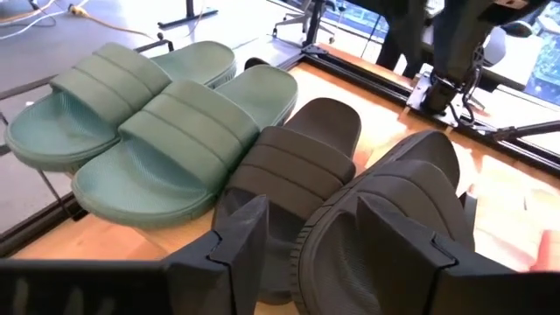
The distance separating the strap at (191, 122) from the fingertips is 5 inches.
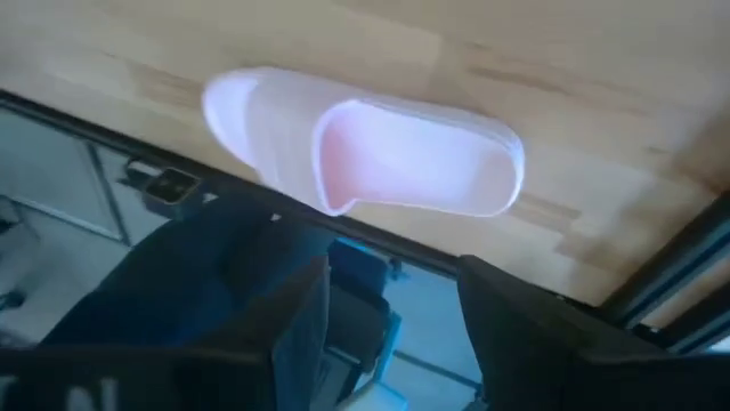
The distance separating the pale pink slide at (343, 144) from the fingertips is 7 inches.
